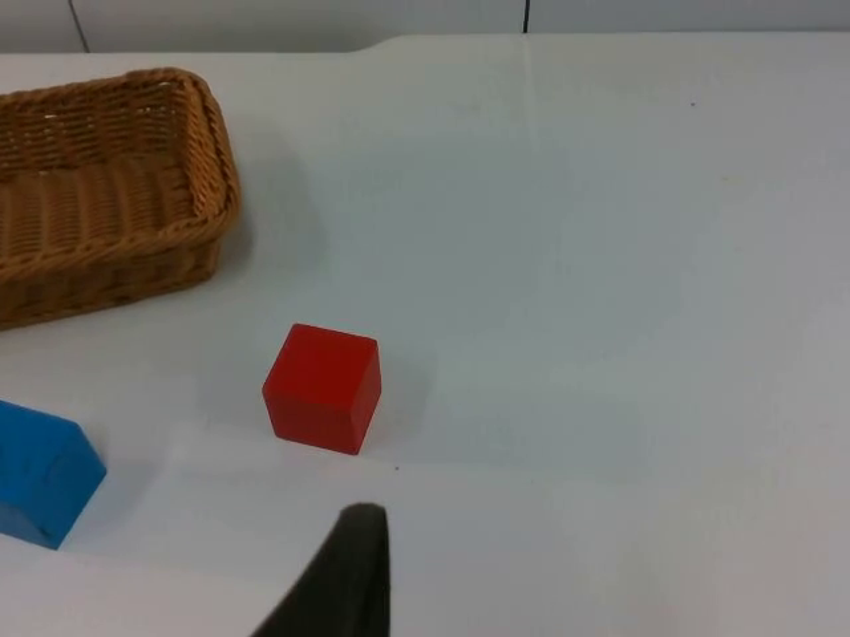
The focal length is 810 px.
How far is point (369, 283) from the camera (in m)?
0.537
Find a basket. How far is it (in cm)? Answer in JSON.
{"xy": [108, 193], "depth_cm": 57.2}
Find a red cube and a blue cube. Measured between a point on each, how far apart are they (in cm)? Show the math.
Red cube: pixel (322, 388), depth ≈ 42.1 cm
Blue cube: pixel (40, 470), depth ≈ 39.0 cm
Difference across the image ≈ 13.5 cm
Depth difference = 42.1 − 39.0 = 3.1 cm
Total distance = √(difference across the image² + depth difference²) = √(13.5² + 3.1²) = 13.9 cm
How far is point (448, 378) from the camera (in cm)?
48.6
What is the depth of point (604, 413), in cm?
46.9
